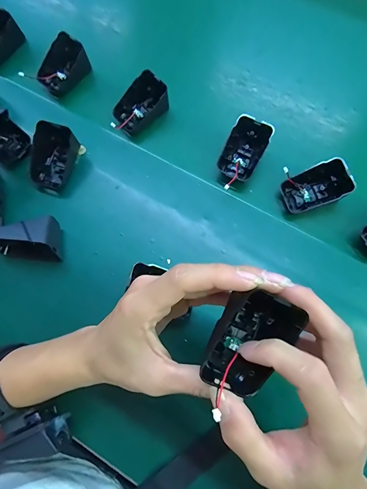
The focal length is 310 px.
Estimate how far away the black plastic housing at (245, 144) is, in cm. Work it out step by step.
Edge pixels: (257, 121), (229, 179)
Physical size ~ 7.6 cm
Size in the image = sqrt((257 - 229)**2 + (179 - 121)**2) = 64 px
Depth = focal length * physical size / size in the image = 310 * 7.6 / 64 = 36.8 cm
